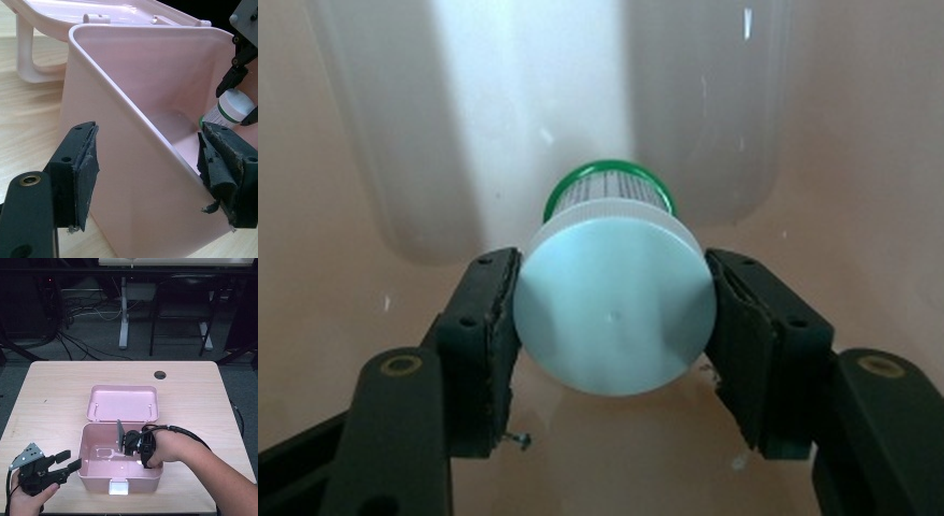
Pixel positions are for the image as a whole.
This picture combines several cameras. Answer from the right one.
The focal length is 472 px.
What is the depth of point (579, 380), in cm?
8.0
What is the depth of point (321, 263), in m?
0.171
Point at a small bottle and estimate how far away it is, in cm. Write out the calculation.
Location: (613, 297)
Edges: (531, 244), (713, 323)
Size in the image = √((713 - 531)² + (323 - 244)²) = 198 px
True size ≈ 3.4 cm
Depth = focal length · true size / size in the image = 472 · 3.4 / 198 = 8.1 cm
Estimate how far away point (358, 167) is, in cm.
15.7
